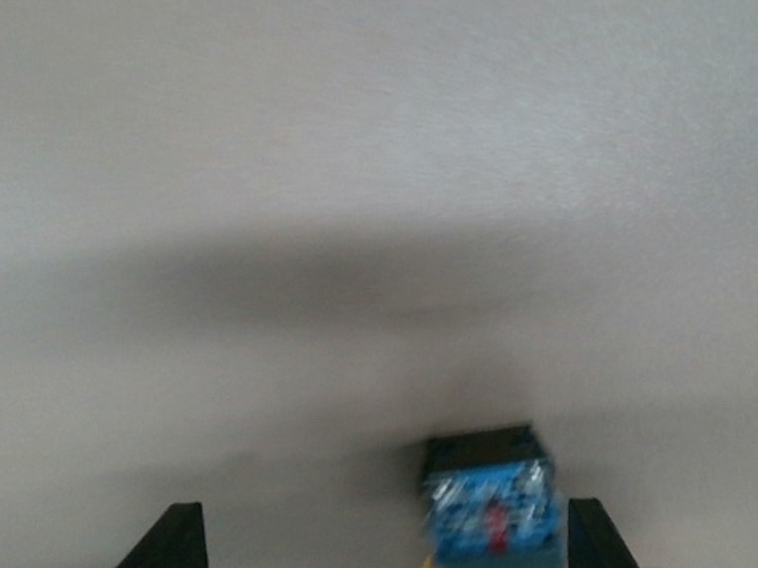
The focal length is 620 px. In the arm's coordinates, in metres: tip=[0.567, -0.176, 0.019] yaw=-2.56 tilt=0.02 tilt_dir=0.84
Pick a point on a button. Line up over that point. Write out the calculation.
Button: at (492, 536)
Spot straight below the gripper: (392, 476)
Gap right in the picture ≈ 0.028 m
Gap up in the picture ≈ -0.001 m
Picture right, in the arm's axes = (cos(yaw), sin(yaw)) = (cos(-2.56), sin(-2.56)) = (-0.836, -0.549)
Picture up, in the arm's axes = (-sin(yaw), cos(yaw)) = (0.549, -0.836)
Move = gap right · picture right + gap up · picture up = 0.028 · (-0.836, -0.549) + (-0.001) · (0.549, -0.836) = (-0.024, -0.015) m
Goal = tip + move = (0.567, -0.176) + (-0.024, -0.015) = (0.543, -0.191) m
Distance to move = √((-0.024)² + (-0.015)²) = 0.028 m
Lined up before moving (within 0.02 m)? 0.028 ≥ 0.02, so no
